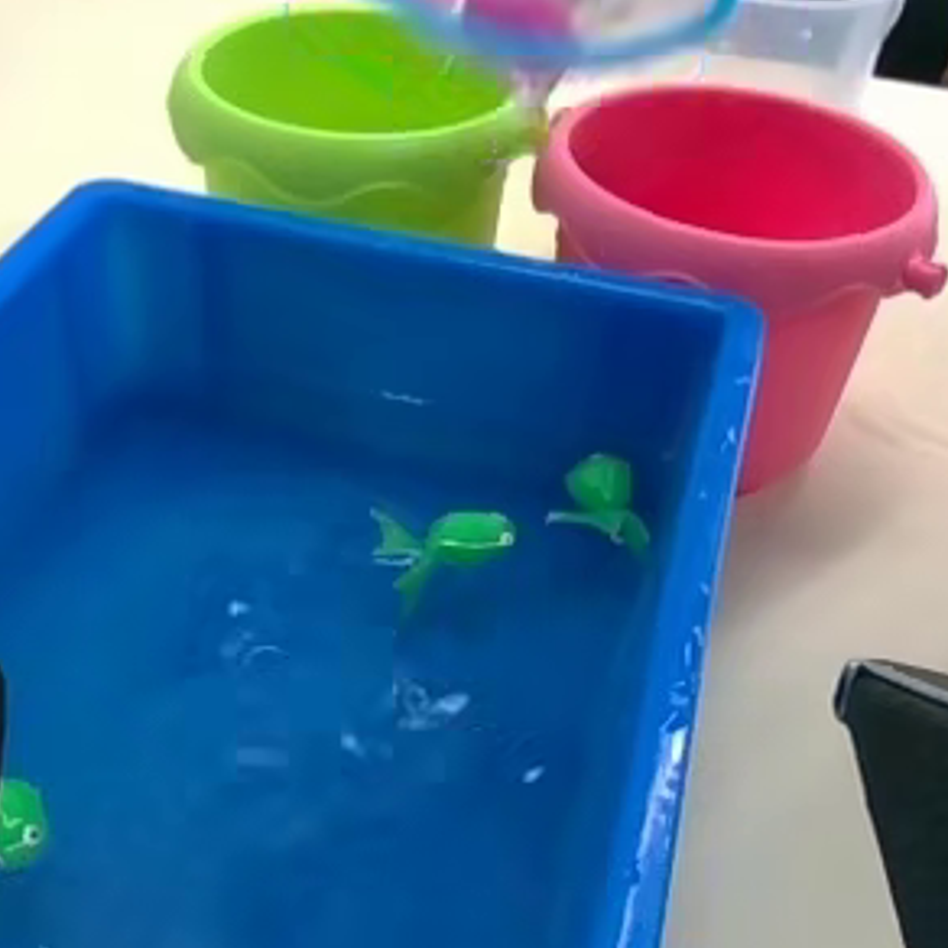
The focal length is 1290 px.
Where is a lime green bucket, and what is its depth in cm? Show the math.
Position in the image: (397, 157)
Opposite edges: (172, 79), (533, 147)
Apparent size = sqrt((533 - 172)^2 + (147 - 79)^2) = 367 px
Actual size ≈ 10.6 cm
Depth = focal length * actual size / apparent size = 1290 * 10.6 / 367 = 37.3 cm
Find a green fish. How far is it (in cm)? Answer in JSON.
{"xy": [462, 537], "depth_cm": 33.1}
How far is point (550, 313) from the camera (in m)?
0.32
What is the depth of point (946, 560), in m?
0.37
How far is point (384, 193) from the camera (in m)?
0.35
